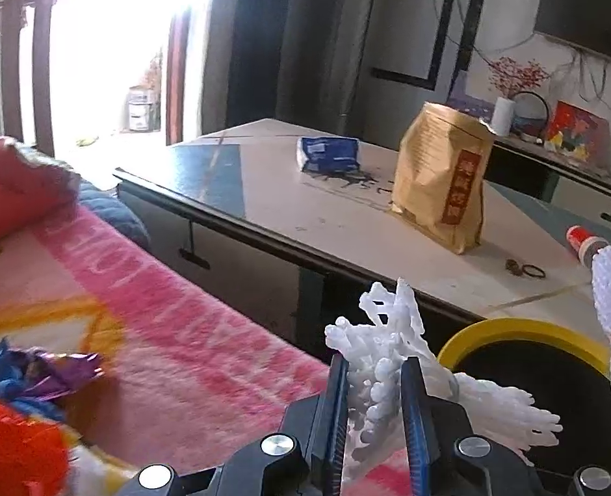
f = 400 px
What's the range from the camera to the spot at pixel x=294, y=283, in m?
0.756

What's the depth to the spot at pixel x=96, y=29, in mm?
1920

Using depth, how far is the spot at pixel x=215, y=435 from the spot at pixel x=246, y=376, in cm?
5.4

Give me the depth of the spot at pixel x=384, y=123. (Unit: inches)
93.3

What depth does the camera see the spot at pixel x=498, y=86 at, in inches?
68.7

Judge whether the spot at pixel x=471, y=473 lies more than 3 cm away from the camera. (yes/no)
Yes.

